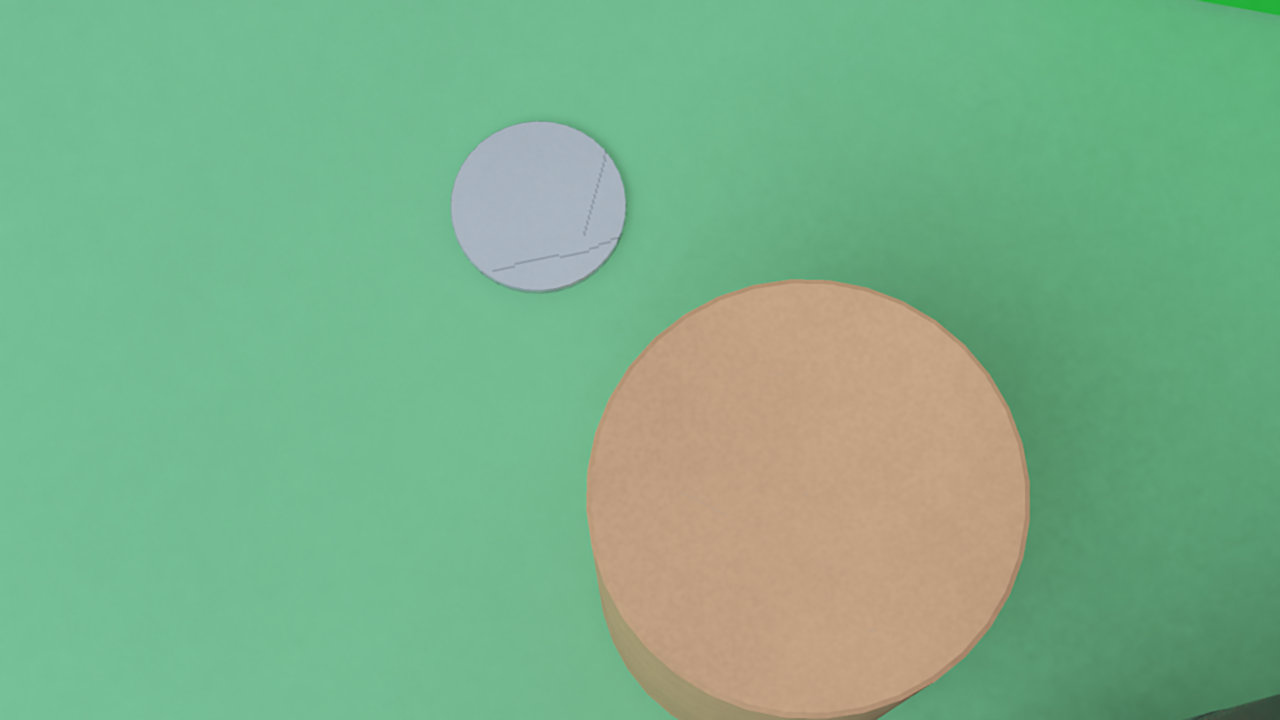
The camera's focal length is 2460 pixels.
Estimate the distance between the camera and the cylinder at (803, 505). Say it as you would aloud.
twenty-seven centimetres
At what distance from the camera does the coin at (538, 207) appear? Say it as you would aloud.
thirty-five centimetres
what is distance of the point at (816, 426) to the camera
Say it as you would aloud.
twenty-seven centimetres
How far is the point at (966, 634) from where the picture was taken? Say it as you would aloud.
twenty-seven centimetres
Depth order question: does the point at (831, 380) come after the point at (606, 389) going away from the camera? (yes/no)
no
